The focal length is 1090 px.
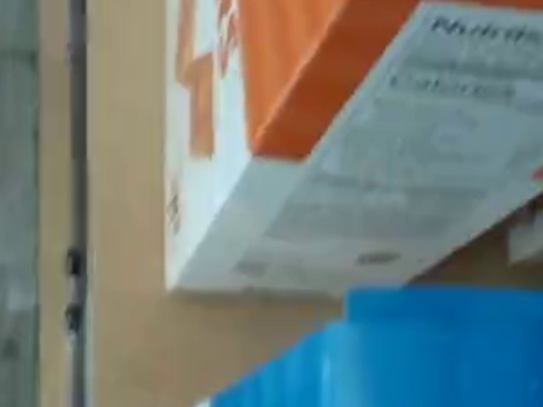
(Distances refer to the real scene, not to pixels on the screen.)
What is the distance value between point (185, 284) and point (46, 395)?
2.198ft

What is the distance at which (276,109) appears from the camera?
20.0cm

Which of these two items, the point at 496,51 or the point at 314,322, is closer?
the point at 496,51

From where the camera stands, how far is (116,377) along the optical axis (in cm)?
33.3

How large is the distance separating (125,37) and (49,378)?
65.2 cm

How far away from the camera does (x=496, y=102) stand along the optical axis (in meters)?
0.19

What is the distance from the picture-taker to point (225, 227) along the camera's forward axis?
0.27m

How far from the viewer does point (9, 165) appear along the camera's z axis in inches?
42.87

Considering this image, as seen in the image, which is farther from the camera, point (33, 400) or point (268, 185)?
point (33, 400)

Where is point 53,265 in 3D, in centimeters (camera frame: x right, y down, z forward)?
(-19.8, 5.6, 100.2)

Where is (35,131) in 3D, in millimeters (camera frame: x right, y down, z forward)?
(-237, -73, 1104)

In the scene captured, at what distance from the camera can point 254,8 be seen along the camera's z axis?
215 mm

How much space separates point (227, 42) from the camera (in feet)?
0.80

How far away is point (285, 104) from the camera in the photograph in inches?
7.71

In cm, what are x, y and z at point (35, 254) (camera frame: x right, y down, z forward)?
(-22.8, 4.9, 106.7)

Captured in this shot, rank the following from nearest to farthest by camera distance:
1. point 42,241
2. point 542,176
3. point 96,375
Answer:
point 542,176, point 96,375, point 42,241

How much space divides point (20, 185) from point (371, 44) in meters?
0.95

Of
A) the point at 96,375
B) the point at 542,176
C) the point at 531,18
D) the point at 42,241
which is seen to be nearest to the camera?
the point at 531,18

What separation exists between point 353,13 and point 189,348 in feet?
0.64

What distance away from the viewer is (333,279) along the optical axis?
32.2cm

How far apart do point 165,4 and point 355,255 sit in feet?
0.42

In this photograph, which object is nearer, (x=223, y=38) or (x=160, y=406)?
(x=223, y=38)

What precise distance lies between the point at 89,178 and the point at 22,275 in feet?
2.41
